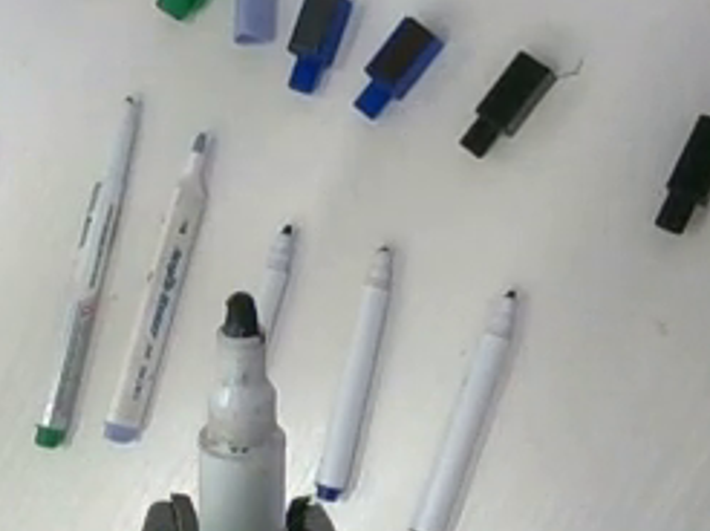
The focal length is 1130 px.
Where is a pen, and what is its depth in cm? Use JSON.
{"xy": [131, 405], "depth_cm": 39.7}
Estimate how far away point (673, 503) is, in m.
0.330
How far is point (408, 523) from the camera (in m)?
0.363
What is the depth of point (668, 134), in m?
0.335
